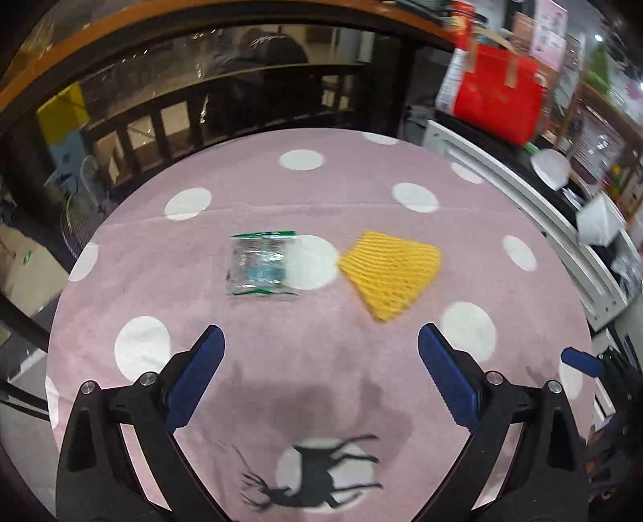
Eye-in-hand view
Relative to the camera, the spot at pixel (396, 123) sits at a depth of 1079 mm.
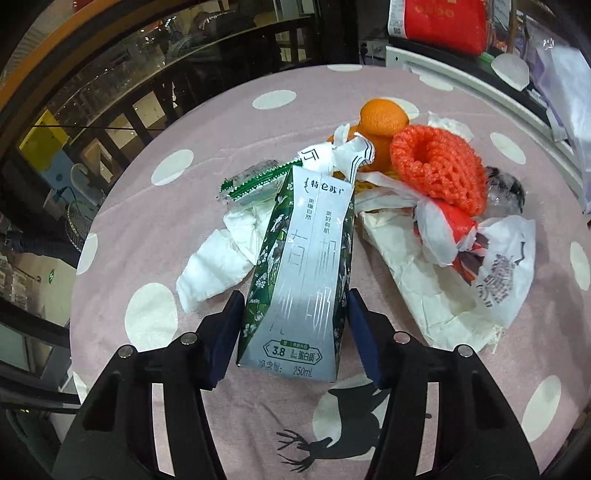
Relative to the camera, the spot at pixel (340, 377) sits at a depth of 125 mm.
